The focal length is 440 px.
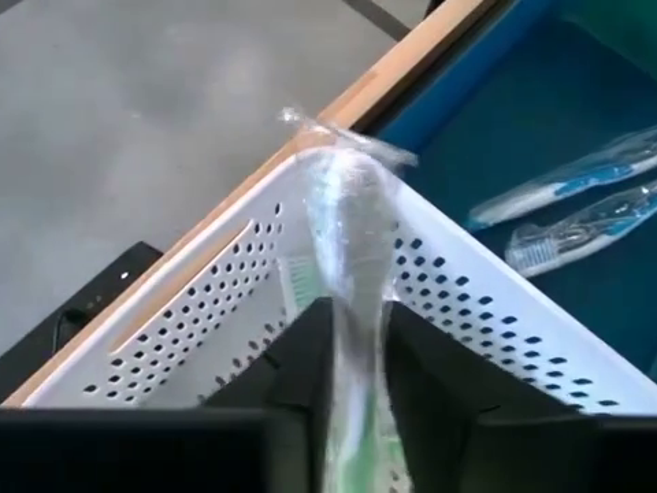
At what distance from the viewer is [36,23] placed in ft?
4.22

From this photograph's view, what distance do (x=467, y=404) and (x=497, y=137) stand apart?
0.786ft

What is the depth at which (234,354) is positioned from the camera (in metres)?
0.20

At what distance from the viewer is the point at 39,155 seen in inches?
44.88

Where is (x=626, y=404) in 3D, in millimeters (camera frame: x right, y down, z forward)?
(102, 55, 153)

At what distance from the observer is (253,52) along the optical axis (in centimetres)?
133.1

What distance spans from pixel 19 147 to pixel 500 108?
127.6 cm

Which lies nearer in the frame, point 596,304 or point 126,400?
point 126,400

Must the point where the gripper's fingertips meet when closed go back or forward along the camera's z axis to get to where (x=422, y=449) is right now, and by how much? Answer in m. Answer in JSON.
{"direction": "back", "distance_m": 0.033}

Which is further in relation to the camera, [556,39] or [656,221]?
[556,39]

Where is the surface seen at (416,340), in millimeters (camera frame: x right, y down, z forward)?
(16, 17, 82)

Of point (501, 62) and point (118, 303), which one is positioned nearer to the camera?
point (118, 303)

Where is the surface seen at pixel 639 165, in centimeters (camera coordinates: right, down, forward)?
(18.2, -4.8, 26.2)

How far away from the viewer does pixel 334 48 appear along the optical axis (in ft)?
4.51

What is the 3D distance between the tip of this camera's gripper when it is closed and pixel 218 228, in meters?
0.06

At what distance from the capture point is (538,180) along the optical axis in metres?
0.25

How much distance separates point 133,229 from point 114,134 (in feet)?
0.94

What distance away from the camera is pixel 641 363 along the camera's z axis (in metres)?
0.23

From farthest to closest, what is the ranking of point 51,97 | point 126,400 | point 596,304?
1. point 51,97
2. point 596,304
3. point 126,400

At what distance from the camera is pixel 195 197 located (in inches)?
45.30

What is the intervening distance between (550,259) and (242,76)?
4.051 ft

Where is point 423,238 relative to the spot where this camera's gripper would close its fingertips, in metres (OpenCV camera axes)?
(0.027, -0.023, 0.052)

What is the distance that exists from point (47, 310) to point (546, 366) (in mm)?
1127

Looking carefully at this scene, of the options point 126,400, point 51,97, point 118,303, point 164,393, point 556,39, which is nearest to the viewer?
point 118,303

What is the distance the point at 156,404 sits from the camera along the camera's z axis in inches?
7.43

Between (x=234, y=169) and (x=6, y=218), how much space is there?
1.892 feet

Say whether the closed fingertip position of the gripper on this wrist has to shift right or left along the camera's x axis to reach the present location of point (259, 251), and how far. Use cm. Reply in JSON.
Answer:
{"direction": "left", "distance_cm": 3.5}
